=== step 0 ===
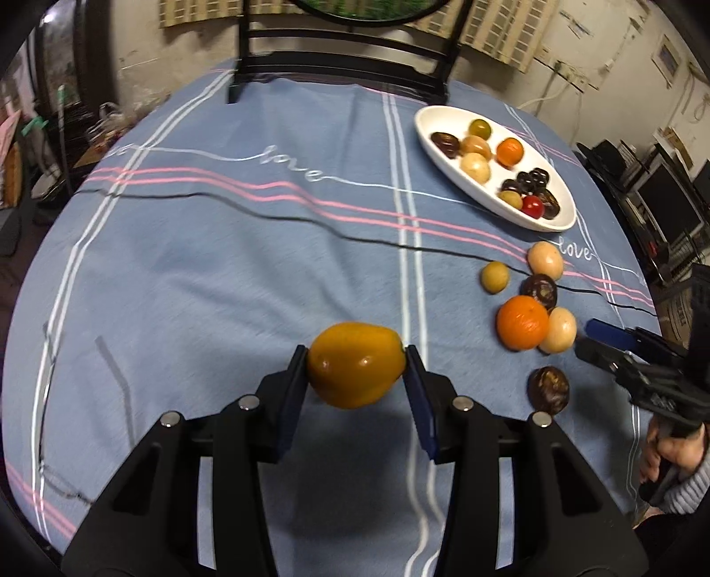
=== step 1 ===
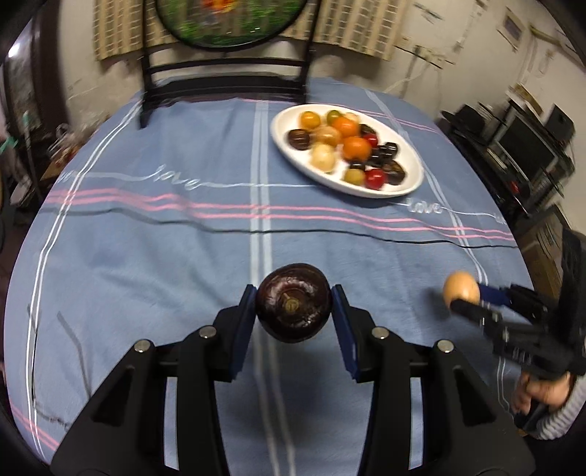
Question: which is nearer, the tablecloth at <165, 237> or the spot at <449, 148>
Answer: tablecloth at <165, 237>

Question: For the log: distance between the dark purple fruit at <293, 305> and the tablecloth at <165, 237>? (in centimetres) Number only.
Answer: 17.8

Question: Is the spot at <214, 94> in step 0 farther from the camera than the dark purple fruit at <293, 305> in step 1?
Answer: yes

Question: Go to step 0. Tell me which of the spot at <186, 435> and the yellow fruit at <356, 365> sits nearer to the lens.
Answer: spot at <186, 435>

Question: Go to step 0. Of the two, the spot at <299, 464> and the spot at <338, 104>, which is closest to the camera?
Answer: spot at <299, 464>

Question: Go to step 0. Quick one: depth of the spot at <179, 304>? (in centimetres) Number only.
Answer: 15.7

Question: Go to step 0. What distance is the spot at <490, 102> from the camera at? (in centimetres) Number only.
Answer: 46.6

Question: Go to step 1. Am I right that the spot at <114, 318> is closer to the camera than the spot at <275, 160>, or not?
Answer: yes

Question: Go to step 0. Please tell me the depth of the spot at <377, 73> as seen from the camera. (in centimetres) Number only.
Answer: 36.2

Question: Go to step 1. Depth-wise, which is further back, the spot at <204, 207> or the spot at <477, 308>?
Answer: spot at <204, 207>

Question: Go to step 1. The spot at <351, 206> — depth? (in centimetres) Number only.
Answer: 29.1

